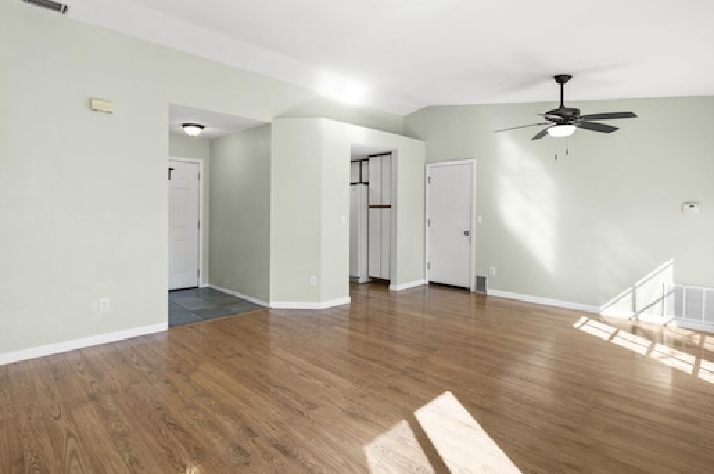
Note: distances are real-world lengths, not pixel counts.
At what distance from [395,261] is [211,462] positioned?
4645mm

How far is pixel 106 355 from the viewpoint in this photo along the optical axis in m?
3.39

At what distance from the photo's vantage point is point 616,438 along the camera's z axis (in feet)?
8.05

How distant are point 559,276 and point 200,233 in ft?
18.3

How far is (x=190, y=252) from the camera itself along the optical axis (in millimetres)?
6139

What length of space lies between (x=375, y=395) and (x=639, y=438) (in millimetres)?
1649

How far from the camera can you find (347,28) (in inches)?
142

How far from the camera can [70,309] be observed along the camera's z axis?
345 centimetres

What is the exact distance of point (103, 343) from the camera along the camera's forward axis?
3652 mm

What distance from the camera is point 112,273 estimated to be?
12.2 feet

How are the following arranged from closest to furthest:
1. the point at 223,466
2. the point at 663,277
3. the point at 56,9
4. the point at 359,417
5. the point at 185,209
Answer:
the point at 223,466 → the point at 359,417 → the point at 56,9 → the point at 663,277 → the point at 185,209

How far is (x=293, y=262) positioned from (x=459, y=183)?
3197 mm

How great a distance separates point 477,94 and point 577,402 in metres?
4.27

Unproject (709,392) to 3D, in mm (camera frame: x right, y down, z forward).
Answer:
(2698, 1190, 3112)

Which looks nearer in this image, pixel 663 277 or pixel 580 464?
pixel 580 464

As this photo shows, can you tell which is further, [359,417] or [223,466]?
[359,417]

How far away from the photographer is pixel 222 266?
19.5 feet

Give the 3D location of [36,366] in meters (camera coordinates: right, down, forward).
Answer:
(-2.70, 1.09, 3.12)

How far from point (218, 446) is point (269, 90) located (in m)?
4.11

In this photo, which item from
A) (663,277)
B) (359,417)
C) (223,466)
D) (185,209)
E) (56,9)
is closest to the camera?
(223,466)

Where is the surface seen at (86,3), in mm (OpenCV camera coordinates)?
(-2388, -2061, 3135)

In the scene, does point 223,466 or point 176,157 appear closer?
point 223,466

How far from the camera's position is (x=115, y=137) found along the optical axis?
3.63 meters
